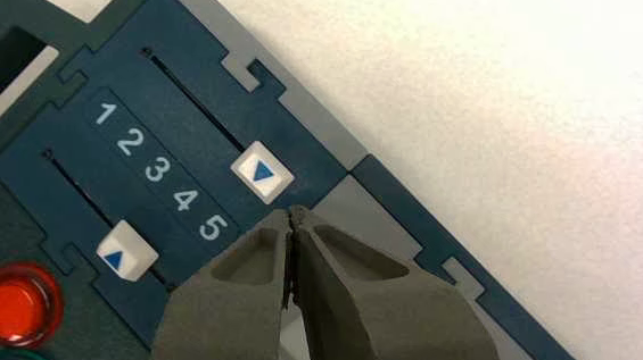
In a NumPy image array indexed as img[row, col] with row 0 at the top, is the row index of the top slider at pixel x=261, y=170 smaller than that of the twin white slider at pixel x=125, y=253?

Yes

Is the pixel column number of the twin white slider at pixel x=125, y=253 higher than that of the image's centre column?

No

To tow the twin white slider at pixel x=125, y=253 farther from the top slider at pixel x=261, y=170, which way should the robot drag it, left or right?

Left

